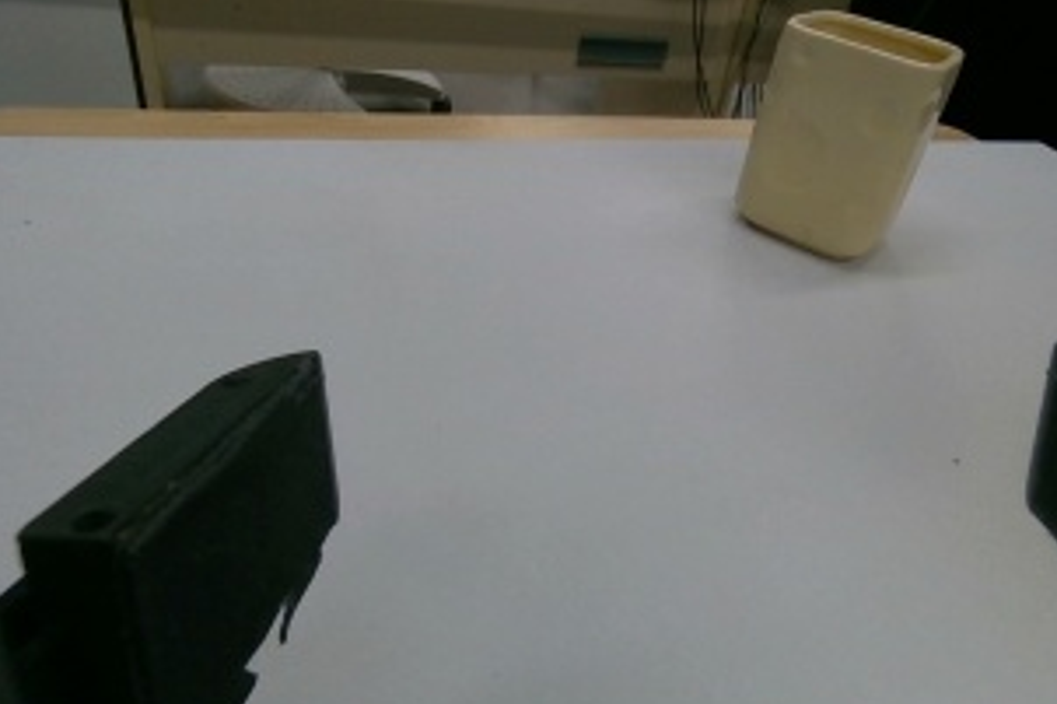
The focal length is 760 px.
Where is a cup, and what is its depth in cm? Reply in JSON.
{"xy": [862, 78], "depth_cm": 36.1}
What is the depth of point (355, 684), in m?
0.181
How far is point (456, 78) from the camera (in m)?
2.096
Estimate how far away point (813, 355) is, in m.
0.334
